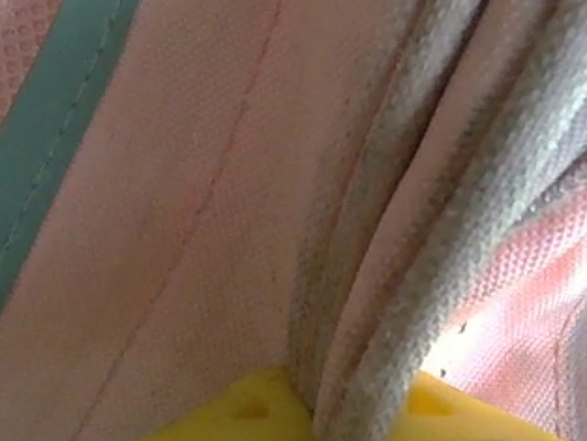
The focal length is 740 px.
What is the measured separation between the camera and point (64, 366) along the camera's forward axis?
112mm

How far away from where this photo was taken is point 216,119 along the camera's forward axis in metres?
0.100

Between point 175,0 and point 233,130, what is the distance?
1.9 centimetres

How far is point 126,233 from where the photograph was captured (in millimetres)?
108

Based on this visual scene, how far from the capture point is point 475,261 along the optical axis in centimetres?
6.7

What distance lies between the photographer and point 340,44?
0.252 ft

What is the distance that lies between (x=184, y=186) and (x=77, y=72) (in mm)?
22

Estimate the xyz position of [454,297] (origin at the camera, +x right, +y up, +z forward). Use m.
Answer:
(0.015, -0.007, 0.069)

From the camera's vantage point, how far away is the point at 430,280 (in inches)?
2.68

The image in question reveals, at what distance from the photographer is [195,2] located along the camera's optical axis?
97mm

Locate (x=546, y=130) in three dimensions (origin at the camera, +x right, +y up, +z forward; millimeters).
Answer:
(22, 8, 64)

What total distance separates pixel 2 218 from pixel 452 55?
70 millimetres

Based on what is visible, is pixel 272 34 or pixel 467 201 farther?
pixel 272 34

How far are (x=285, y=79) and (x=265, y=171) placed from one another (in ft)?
0.041

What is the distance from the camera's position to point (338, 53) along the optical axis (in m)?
0.077

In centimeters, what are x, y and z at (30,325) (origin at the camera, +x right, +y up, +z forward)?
(-3.8, -1.5, 11.1)

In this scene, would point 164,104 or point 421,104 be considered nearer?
point 421,104

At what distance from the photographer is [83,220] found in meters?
0.108

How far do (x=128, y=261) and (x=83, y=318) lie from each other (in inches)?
0.43

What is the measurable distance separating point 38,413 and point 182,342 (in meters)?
0.025

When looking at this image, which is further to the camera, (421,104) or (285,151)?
(285,151)
